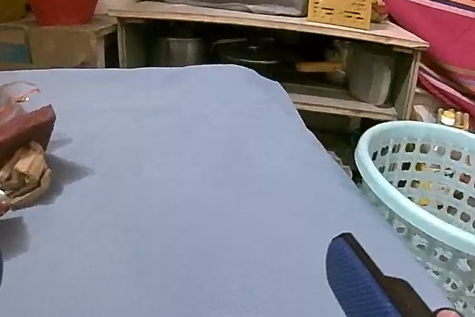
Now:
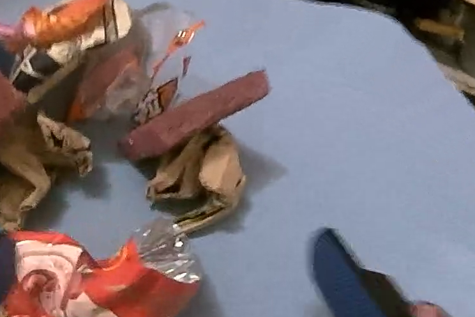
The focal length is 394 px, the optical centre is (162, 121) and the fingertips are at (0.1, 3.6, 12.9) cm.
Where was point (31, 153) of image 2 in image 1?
out of view
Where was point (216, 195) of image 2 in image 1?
[25, 176]
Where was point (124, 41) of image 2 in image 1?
out of view
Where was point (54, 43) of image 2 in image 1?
out of view
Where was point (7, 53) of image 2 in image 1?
out of view
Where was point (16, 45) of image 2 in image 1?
out of view
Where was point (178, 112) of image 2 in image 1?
out of view
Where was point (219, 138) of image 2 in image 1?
[30, 148]
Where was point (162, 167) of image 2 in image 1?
[2, 168]
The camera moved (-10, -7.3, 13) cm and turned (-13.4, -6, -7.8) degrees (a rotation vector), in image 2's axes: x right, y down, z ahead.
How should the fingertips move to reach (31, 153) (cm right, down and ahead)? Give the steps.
Same point in image 1: out of view, so can't triangulate
Estimated depth ≈ 19.1 cm
Right of the camera ≈ -6.6 cm
Down from the camera ≈ 1.6 cm
From the fingertips = (right, down, depth) − fingertips = (-6.6, 1.6, 19.1) − (0.1, 3.6, 12.9) = (-6.7, -2.0, 6.2) cm
Between the fingers? no
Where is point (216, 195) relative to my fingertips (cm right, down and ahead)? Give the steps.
Same point in image 1: (25, 176)
Lens distortion: too large to triangulate
Estimated depth ≈ 17.5 cm
Right of the camera = (x − centre x) × depth ÷ focal length = (216 − 162) × 17.5 ÷ 394 = 2.4 cm
Down from the camera = (y − centre y) × depth ÷ focal length = (195 − 121) × 17.5 ÷ 394 = 3.3 cm
From the fingertips = (right, down, depth) − fingertips = (2.4, 3.3, 17.5) − (0.1, 3.6, 12.9) = (2.3, -0.3, 4.6) cm
Between the fingers? no
